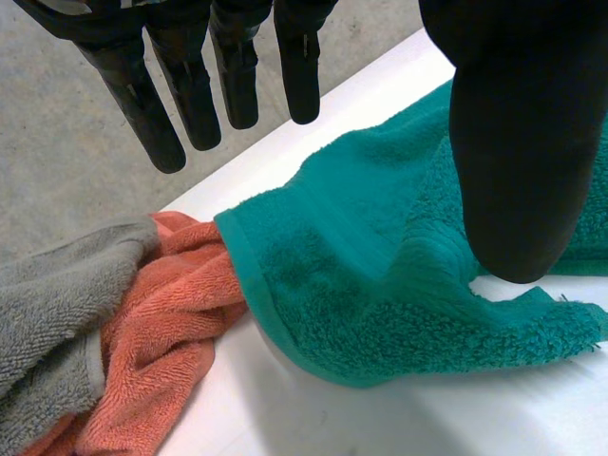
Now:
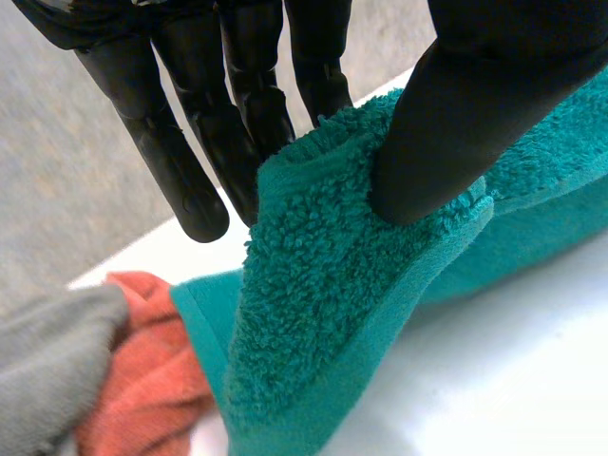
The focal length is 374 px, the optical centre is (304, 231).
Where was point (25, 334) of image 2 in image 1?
[63, 255]
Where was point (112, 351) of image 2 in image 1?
[138, 266]
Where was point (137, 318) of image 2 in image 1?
[166, 244]
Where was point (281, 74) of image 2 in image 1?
hidden
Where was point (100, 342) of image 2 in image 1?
[127, 256]
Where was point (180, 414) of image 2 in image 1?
[200, 321]
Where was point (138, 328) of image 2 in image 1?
[166, 253]
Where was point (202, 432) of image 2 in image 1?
[227, 342]
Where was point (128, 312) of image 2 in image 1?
[158, 238]
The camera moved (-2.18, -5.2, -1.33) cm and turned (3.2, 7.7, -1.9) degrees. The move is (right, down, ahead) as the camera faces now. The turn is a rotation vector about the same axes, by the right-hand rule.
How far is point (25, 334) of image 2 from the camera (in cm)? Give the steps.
Match in image 1: (63, 255)
Lens distortion: small
With the camera's turn undone = (63, 255) rotated by (-3.2, -7.7, 1.9) degrees = (-18, 270)
Disparity in y = 270 - 334 = -64 px
Pixels from centre = 270 - 231 = 39 px
Depth = (focal length * move down - pixels from centre * move ahead) / disparity = (374 * (-5.2) - 39 * (-1.33)) / (-64) = (-1944.8 - (-51.87)) / (-64) = -1892.93 / (-64) = 29.6 cm
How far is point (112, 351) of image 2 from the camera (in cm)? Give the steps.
Match in image 1: (138, 266)
Lens distortion: small
With the camera's turn undone = (138, 266) rotated by (-3.2, -7.7, 1.9) degrees = (71, 284)
Disparity in y = 284 - 351 = -67 px
Pixels from centre = 284 - 231 = 53 px
Depth = (focal length * move down - pixels from centre * move ahead) / disparity = (374 * (-5.2) - 53 * (-1.33)) / (-67) = (-1944.8 - (-70.49)) / (-67) = -1874.31 / (-67) = 28.0 cm
